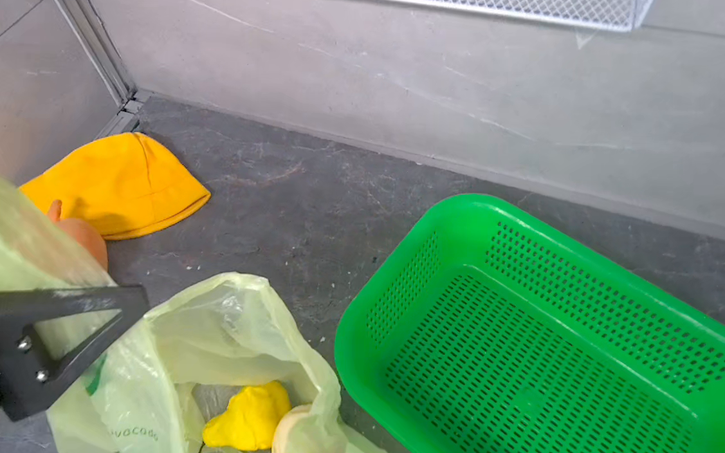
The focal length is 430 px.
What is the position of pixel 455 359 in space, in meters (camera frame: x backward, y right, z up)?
(-0.503, 0.106, -0.143)

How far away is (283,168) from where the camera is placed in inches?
26.46

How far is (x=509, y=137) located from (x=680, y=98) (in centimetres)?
18.4

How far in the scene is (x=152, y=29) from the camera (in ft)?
2.245

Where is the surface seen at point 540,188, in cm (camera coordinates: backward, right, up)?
(-62.8, 25.2, 5.0)

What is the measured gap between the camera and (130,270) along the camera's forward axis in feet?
1.927

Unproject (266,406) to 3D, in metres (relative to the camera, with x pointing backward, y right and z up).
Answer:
(-0.382, -0.087, -0.150)

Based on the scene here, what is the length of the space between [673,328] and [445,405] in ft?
0.770

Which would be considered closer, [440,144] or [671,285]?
[671,285]

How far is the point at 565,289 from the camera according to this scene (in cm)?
49.8

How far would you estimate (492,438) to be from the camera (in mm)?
458

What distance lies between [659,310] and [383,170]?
1.242ft

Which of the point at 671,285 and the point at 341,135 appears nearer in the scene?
the point at 671,285

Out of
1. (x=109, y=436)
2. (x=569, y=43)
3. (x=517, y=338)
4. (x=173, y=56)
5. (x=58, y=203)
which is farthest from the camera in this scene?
(x=173, y=56)

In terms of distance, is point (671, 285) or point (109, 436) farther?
point (671, 285)

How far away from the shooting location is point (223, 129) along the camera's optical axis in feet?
2.370

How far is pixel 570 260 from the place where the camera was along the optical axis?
46.9 cm

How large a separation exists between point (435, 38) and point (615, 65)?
7.68 inches

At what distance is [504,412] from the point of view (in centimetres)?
47.1

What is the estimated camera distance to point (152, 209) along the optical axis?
62.9 centimetres

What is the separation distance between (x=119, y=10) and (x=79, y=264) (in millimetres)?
601

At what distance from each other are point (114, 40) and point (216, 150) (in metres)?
0.275

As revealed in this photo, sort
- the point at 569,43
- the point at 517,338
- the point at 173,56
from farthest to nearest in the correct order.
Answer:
the point at 173,56 > the point at 517,338 > the point at 569,43
